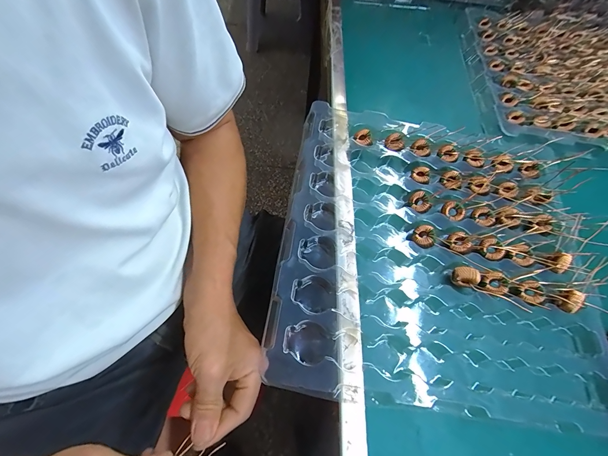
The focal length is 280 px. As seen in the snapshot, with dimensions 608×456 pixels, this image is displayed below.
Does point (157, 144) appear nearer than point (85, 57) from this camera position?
No

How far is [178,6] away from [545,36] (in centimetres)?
56.3

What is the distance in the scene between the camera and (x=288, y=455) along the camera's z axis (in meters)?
0.765

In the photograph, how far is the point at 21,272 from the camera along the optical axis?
0.186m

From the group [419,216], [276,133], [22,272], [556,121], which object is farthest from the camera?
[276,133]

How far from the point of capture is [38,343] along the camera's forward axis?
21.6 centimetres

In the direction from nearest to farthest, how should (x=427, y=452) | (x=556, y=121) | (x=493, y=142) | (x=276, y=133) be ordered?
(x=427, y=452)
(x=493, y=142)
(x=556, y=121)
(x=276, y=133)

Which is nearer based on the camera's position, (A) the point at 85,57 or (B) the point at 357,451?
(A) the point at 85,57

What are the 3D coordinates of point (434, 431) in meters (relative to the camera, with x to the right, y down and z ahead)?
(0.098, 0.153, 0.214)

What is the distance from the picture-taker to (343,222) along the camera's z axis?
282 millimetres

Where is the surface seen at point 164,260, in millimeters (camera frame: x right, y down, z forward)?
(-144, 34, 292)

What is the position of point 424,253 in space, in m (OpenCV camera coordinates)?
(0.111, 0.023, 0.263)

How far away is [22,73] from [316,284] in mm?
224

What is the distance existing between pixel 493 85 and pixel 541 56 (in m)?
0.117

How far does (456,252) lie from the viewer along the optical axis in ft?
0.877

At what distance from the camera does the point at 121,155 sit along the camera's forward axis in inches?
7.98

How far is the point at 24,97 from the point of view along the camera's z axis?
145 mm

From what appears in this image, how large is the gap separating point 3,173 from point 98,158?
47mm

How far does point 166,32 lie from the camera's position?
0.701ft

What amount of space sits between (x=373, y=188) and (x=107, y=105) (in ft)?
0.777

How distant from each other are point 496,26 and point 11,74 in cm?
63.8

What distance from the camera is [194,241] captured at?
0.315 meters
